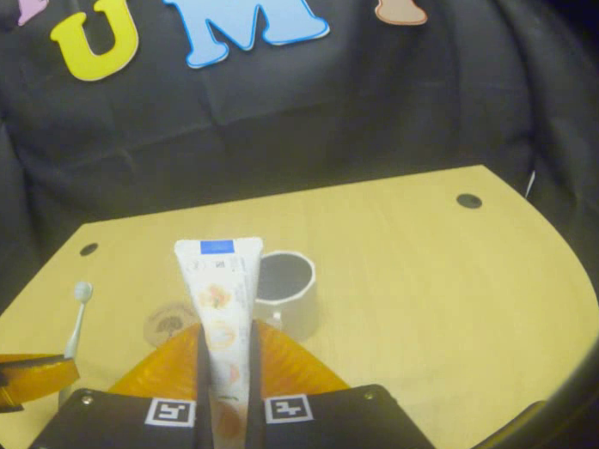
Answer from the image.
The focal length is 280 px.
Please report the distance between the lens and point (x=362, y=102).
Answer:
Approx. 583 millimeters.
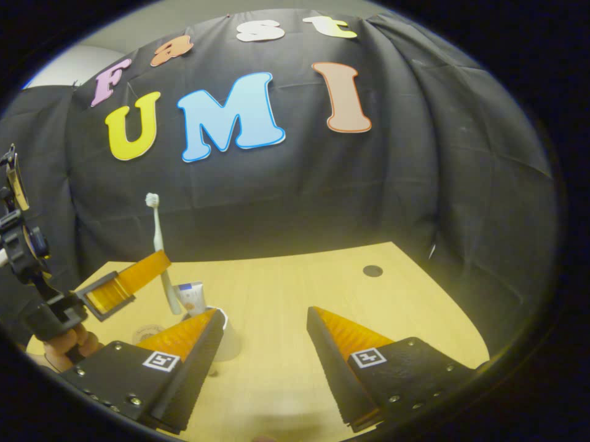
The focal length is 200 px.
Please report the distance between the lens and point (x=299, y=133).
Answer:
Approx. 552 millimeters.
